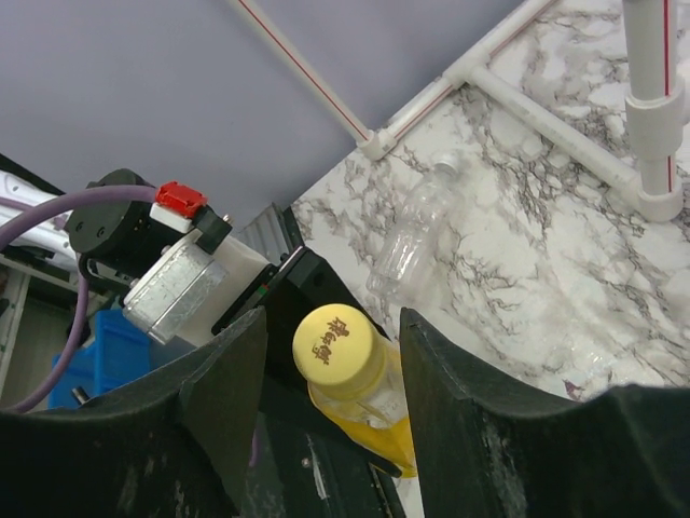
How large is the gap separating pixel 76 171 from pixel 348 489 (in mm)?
609

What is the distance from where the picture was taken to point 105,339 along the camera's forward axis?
0.782 metres

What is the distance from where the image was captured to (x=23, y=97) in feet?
1.844

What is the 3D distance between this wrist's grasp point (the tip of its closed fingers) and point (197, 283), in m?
0.065

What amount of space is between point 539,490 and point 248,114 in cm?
71.8

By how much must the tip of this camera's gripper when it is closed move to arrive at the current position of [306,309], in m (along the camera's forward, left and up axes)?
(0.092, 0.018, -0.007)

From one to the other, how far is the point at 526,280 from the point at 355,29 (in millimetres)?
463

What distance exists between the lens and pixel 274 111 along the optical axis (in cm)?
69.9

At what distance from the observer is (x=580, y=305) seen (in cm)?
42.1

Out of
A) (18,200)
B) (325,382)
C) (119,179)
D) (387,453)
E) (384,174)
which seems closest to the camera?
(325,382)

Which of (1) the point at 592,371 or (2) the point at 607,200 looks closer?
(1) the point at 592,371

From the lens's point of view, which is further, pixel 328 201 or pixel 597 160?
pixel 328 201

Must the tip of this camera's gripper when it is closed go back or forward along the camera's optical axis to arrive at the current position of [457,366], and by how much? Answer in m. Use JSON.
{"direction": "back", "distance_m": 0.059}

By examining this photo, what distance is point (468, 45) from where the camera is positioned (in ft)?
2.412

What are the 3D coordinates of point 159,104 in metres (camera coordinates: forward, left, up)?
(0.628, 0.284, 0.237)

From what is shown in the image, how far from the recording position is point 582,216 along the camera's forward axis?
0.459m

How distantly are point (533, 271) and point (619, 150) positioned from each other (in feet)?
0.547

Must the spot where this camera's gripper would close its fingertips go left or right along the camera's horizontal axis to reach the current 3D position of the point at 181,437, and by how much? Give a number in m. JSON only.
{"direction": "left", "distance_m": 0.023}

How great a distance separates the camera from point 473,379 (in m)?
0.082

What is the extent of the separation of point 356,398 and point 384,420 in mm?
33

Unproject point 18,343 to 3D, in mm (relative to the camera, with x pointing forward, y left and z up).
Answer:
(2294, 1811, -448)

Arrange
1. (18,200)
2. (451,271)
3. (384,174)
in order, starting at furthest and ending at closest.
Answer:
(384,174) → (451,271) → (18,200)

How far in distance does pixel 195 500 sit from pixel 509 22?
2.384 ft

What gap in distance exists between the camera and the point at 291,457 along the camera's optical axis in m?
0.546

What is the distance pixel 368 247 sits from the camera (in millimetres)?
631

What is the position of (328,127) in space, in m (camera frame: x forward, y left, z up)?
(0.754, 0.036, 0.239)

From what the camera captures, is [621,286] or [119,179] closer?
[119,179]
